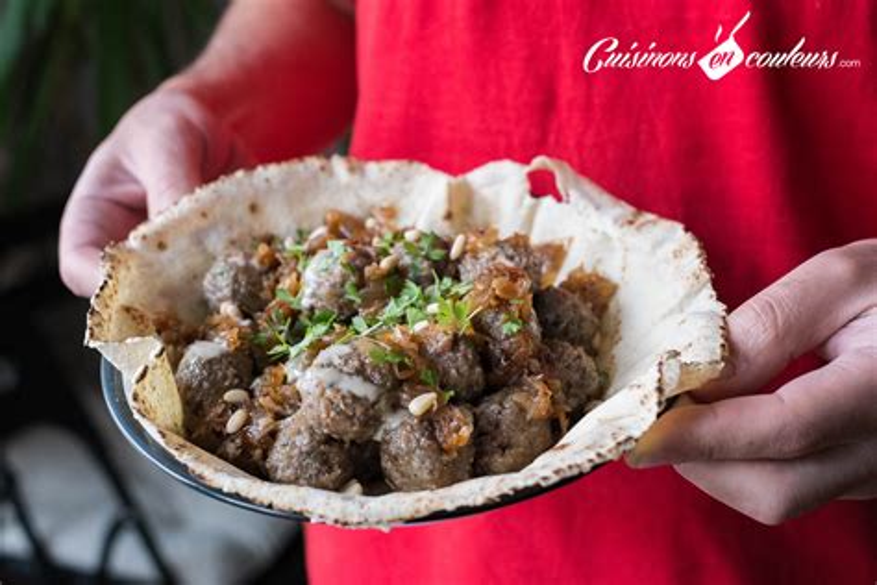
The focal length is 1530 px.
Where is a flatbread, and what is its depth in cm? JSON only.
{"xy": [426, 197], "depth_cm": 65.9}
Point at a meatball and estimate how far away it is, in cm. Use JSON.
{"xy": [346, 389], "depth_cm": 53.9}
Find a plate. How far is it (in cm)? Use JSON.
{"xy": [197, 484], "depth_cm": 51.6}
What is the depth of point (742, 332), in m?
0.544
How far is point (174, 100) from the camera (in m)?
0.724
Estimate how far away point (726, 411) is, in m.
0.525
